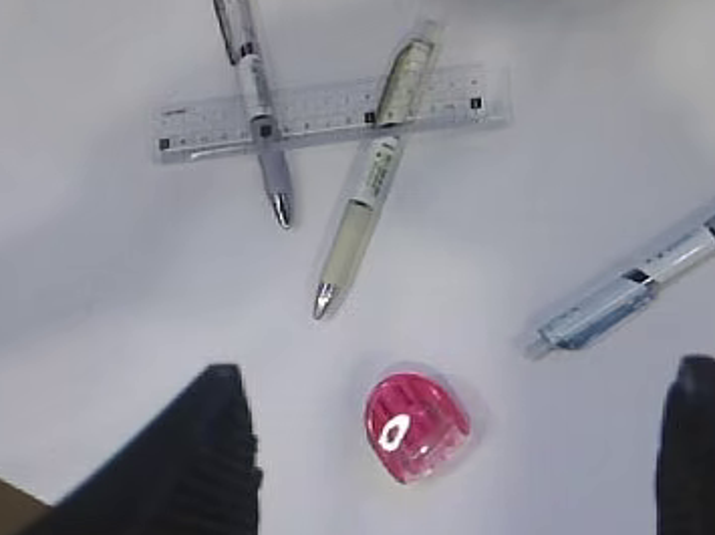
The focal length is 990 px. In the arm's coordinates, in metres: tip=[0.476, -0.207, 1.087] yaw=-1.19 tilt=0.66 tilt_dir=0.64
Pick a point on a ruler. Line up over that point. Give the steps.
Ruler: pixel (466, 97)
Spot straight below the gripper: (578, 386)
Offset right in the picture ≈ -0.047 m
Offset up in the picture ≈ 0.131 m
Picture right, in the arm's axes = (cos(yaw), sin(yaw)) = (cos(-1.19), sin(-1.19)) = (0.372, -0.928)
Picture up, in the arm's axes = (-sin(yaw), cos(yaw)) = (0.928, 0.372)
Move = offset right × picture right + offset up × picture up = -0.047 × (0.372, -0.928) + 0.131 × (0.928, 0.372) = (0.104, 0.092) m
New position = tip + move = (0.476, -0.207) + (0.104, 0.092) = (0.580, -0.115) m
Length of the move = √(0.104² + 0.092²) = 0.139 m
Lined up before moving (within 0.02 m)? 0.139 ≥ 0.02, so no
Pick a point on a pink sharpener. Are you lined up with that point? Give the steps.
Pink sharpener: pixel (417, 425)
Spot straight below the gripper: (578, 386)
Offset right in the picture ≈ -0.065 m
Offset up in the picture ≈ -0.016 m
Picture right, in the arm's axes = (cos(yaw), sin(yaw)) = (cos(-1.19), sin(-1.19)) = (0.372, -0.928)
Picture up, in the arm's axes = (-sin(yaw), cos(yaw)) = (0.928, 0.372)
Move = offset right × picture right + offset up × picture up = -0.065 × (0.372, -0.928) + (-0.016) × (0.928, 0.372) = (-0.039, 0.054) m
New position = tip + move = (0.476, -0.207) + (-0.039, 0.054) = (0.437, -0.153) m
Length of the move = √((-0.039)² + 0.054²) = 0.067 m
Lined up (within 0.02 m)? 0.067 ≥ 0.02, so no
